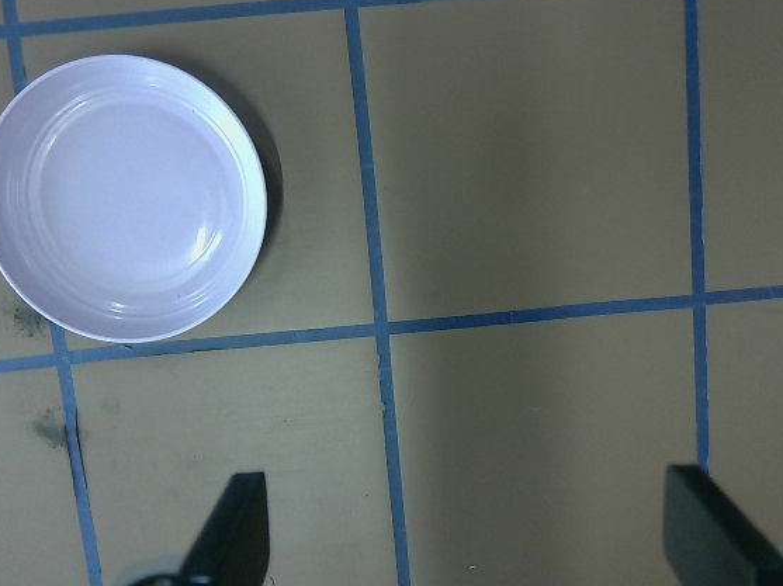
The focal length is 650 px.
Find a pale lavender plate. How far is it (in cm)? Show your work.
Position in the image: (121, 198)
Edges: (48, 320), (196, 78)
Apparent span = √((196 − 48)² + (320 − 78)²) = 284 px
True span ≈ 20.2 cm
Depth = focal length × true span / apparent span = 650 × 20.2 / 284 = 46.2 cm
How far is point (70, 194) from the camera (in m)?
0.471
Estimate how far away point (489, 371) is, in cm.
49.7
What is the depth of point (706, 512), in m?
0.123
